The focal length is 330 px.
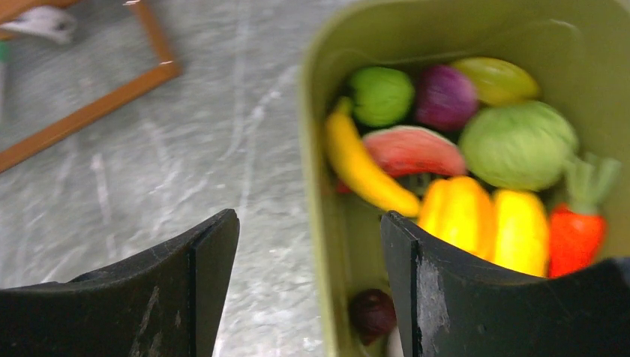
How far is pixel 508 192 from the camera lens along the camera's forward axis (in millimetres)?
333

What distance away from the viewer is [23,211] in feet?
1.47

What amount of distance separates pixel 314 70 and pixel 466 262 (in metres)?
0.23

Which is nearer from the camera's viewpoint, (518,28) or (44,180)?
(518,28)

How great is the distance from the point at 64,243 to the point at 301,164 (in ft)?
1.10

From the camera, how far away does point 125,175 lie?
0.44 meters

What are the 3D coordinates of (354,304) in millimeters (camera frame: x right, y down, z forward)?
(43, 136, 351)

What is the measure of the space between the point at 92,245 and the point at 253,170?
23.7 cm

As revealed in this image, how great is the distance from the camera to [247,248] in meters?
0.42

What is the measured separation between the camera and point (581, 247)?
294 mm

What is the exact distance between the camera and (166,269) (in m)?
0.08

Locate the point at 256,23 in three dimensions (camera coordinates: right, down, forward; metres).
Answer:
(-0.081, -0.215, 0.450)

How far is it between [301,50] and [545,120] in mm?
299

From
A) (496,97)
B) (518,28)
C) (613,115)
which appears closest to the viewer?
(613,115)

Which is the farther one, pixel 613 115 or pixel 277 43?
pixel 277 43

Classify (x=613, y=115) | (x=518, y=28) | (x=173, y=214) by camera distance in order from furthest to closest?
(x=173, y=214)
(x=518, y=28)
(x=613, y=115)

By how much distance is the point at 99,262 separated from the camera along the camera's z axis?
0.43m

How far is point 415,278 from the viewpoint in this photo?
0.09 m

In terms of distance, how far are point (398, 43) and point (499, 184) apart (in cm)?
17.5

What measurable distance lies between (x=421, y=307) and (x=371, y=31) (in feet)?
0.89

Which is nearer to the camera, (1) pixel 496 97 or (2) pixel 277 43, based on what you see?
(1) pixel 496 97

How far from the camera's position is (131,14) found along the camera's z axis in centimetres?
46.4

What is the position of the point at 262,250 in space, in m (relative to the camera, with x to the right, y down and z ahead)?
(-0.066, 0.091, 0.417)
